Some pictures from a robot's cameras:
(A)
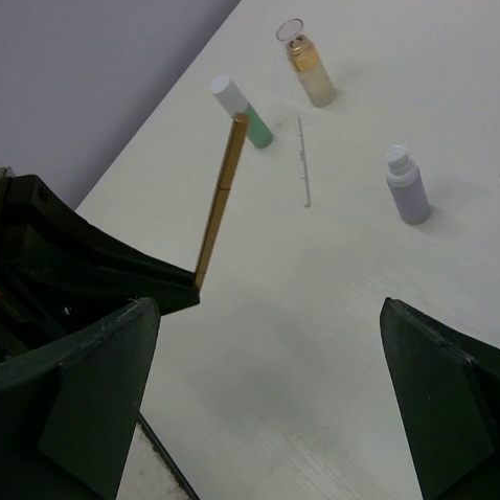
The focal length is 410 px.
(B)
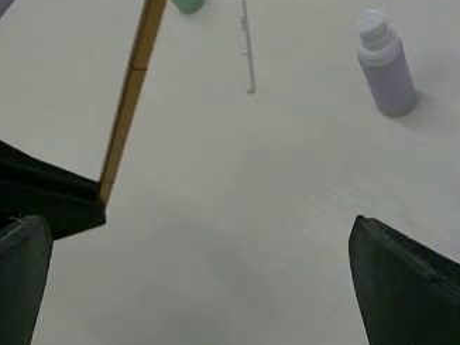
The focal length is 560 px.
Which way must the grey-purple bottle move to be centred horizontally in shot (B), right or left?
Left

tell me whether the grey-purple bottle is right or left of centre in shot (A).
Right

